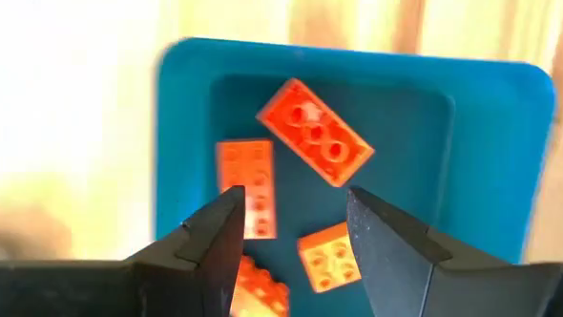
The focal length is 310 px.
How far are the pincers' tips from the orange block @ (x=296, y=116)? 8.4 cm
